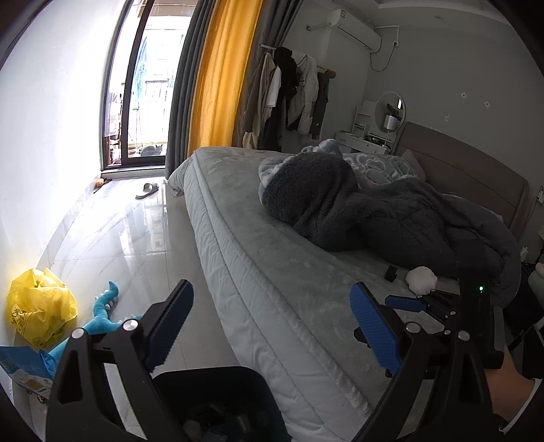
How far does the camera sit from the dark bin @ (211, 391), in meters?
0.290 meters

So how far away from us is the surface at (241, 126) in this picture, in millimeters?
1715 millimeters

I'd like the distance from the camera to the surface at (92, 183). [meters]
1.307 meters

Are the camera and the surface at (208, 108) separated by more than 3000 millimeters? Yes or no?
no

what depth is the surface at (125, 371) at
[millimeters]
43 millimeters

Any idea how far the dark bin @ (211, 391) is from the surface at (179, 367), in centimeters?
29.3 centimeters

